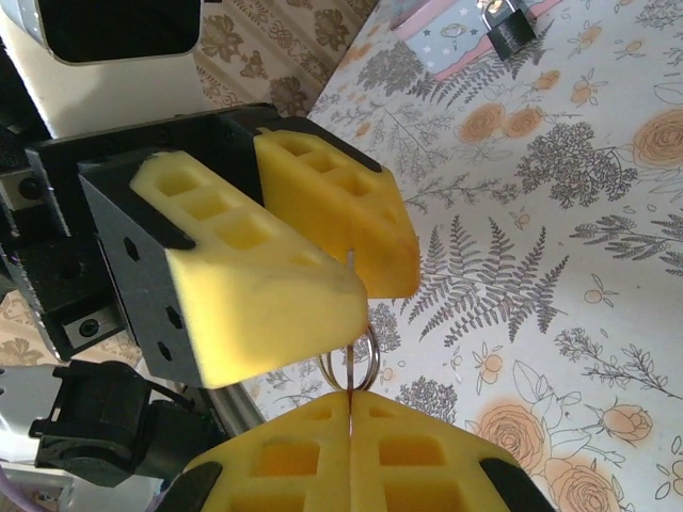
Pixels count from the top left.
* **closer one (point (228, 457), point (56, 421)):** point (228, 457)
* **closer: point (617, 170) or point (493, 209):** point (617, 170)
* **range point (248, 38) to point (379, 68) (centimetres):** 24.7
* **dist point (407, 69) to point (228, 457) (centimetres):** 50.4
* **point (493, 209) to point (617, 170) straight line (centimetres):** 8.0
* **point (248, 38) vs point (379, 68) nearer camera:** point (379, 68)
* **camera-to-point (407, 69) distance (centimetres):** 49.2
